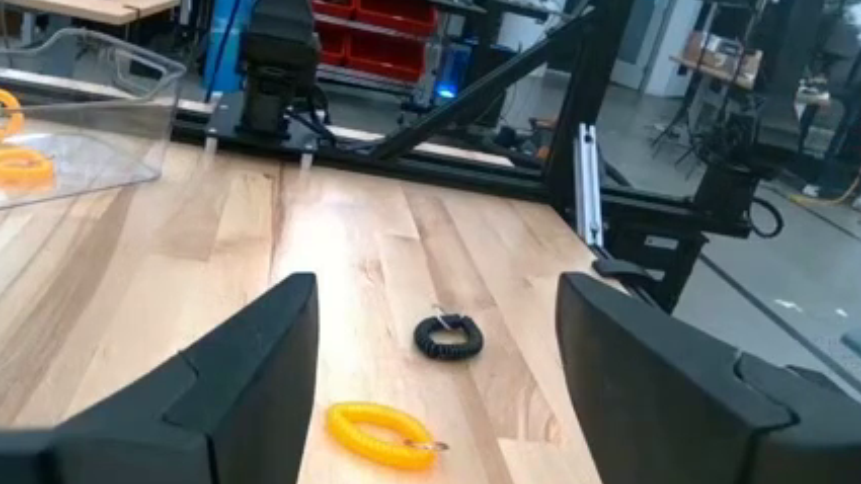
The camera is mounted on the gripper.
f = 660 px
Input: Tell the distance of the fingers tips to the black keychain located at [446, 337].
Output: 37.0 centimeters
